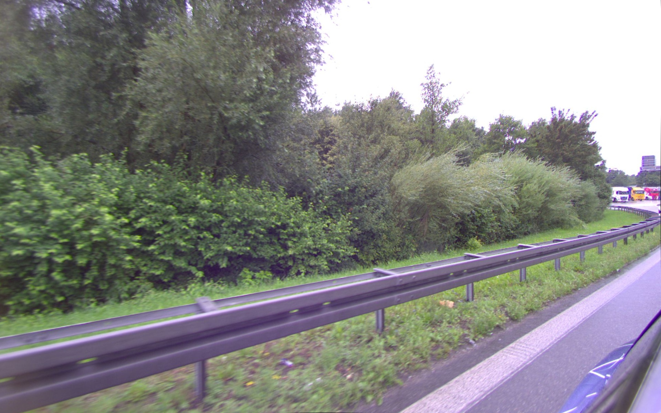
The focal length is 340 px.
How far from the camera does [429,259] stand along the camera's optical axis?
33.0 feet

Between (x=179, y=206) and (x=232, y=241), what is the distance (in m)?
1.35

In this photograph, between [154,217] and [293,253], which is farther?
[293,253]

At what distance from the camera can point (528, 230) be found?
19.8m

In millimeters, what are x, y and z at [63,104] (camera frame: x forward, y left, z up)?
(9448, 7262, 2618)

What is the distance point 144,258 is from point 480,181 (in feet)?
37.1

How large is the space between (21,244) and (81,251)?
84cm

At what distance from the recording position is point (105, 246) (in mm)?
6270

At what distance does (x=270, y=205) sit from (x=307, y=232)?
147 centimetres

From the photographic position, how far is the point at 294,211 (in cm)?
946

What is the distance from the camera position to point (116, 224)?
23.0 feet

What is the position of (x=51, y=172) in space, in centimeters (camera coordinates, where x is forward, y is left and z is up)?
(636, 511, 55)

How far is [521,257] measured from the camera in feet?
17.8

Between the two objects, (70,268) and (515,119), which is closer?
(70,268)

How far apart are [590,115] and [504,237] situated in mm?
19191

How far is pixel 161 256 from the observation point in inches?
270

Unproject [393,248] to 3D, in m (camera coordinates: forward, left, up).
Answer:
(11.62, -2.29, -1.50)

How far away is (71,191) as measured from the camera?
6.59m

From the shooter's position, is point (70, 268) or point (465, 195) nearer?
point (70, 268)

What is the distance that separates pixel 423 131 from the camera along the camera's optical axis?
61.9ft

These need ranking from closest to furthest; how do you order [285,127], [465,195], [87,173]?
[87,173] → [285,127] → [465,195]

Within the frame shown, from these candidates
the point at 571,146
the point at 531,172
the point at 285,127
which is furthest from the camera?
the point at 571,146

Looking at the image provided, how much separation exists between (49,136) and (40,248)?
8.65 metres
